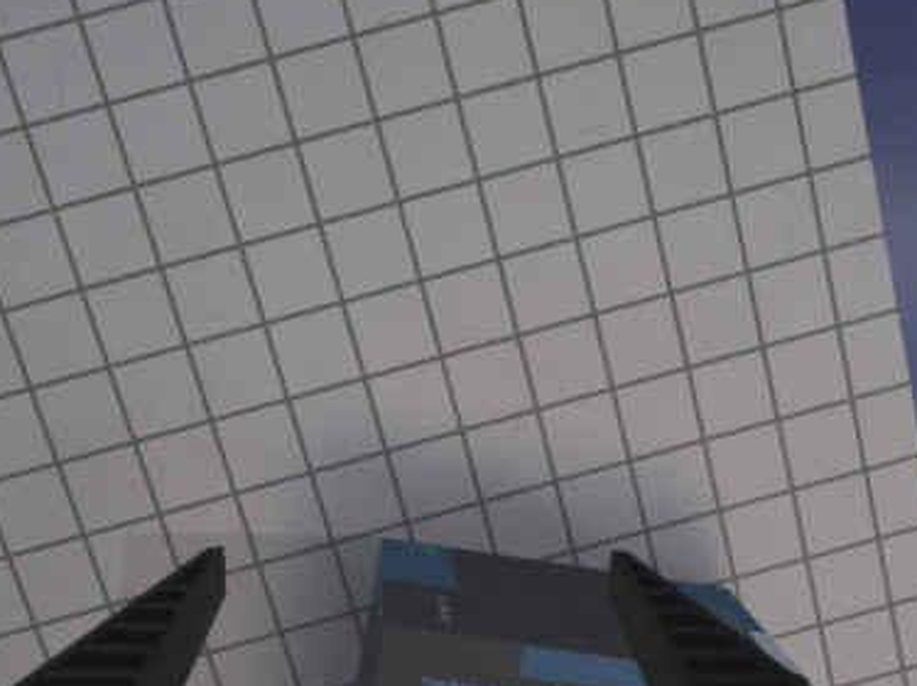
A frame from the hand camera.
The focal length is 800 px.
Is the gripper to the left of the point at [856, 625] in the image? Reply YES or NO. YES.
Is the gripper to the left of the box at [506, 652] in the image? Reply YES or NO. YES.
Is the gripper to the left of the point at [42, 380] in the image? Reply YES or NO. NO.
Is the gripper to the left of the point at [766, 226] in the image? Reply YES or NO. YES.
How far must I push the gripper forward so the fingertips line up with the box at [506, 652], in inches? In the pointing direction, the distance still to close between the jaws and the box at [506, 652] is 5 in.
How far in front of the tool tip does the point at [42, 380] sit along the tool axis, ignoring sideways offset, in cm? Looking down the gripper's axis, the fingertips are behind the point at [42, 380] by 18 cm.
